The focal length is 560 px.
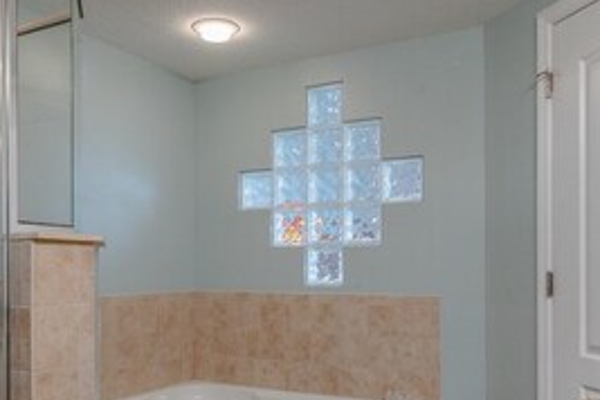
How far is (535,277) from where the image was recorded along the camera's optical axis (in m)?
2.22

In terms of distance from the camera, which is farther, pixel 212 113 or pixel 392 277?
pixel 212 113

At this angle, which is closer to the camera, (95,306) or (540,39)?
(95,306)

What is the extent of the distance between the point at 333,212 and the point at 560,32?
50.7 inches

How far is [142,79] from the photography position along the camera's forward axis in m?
3.07

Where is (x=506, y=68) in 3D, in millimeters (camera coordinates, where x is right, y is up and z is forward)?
(884, 538, 2549)

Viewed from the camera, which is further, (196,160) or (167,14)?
(196,160)

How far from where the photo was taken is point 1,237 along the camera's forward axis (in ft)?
4.65

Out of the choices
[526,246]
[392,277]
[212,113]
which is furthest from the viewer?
[212,113]

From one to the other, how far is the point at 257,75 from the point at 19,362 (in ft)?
7.44

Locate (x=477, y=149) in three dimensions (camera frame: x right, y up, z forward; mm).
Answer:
(817, 209, 2681)

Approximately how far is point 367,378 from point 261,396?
0.58 meters

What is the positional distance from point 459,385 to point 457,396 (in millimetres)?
56

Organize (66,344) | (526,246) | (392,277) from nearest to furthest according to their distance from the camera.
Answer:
(66,344) < (526,246) < (392,277)

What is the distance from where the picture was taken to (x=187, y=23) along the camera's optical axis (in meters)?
2.65

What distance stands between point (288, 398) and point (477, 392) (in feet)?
3.08

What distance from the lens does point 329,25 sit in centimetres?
271

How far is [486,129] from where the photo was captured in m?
2.66

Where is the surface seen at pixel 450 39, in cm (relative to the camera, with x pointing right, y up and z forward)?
(70, 73, 280)

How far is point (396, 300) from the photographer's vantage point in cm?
272

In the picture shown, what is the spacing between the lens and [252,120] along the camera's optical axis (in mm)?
3252

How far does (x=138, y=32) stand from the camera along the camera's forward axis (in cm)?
275

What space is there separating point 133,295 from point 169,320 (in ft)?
0.97
